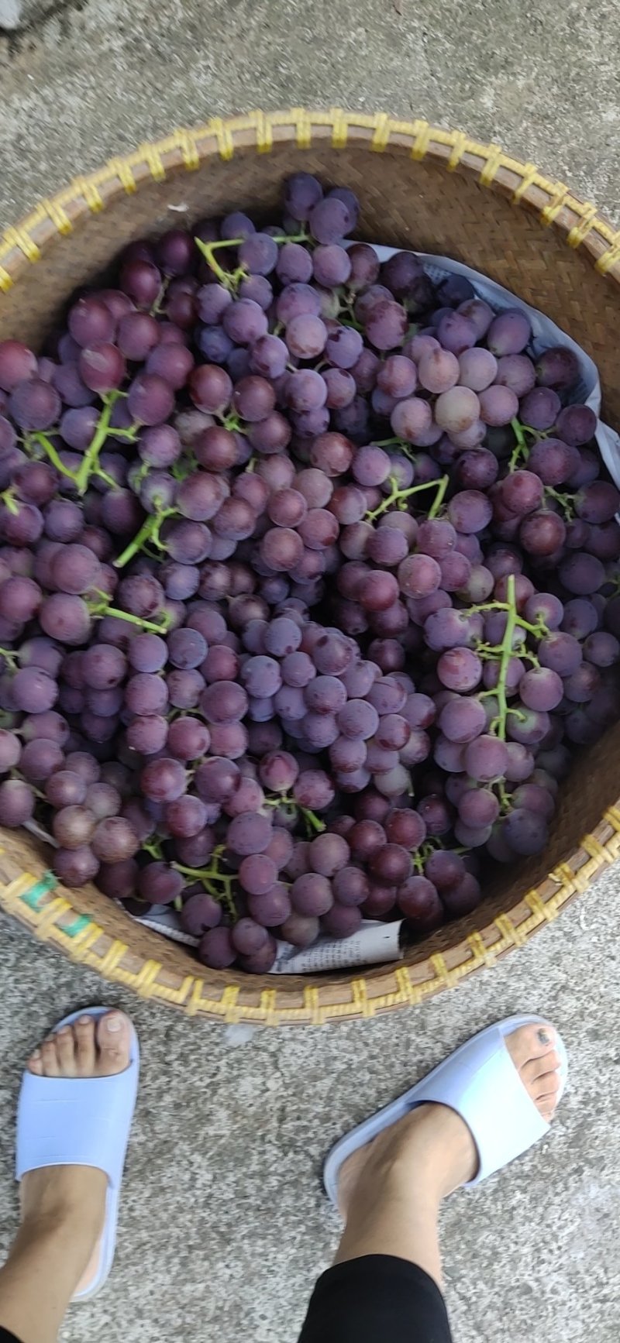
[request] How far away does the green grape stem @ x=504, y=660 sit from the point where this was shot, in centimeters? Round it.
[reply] Maybe 86 cm.
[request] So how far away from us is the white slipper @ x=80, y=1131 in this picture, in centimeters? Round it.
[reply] 104 cm, roughly.
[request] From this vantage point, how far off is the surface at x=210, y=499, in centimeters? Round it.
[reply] That's 82 cm.
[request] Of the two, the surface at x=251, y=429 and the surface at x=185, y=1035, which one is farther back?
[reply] The surface at x=185, y=1035 is further.
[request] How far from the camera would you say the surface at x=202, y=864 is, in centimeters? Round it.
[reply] That's 86 cm.
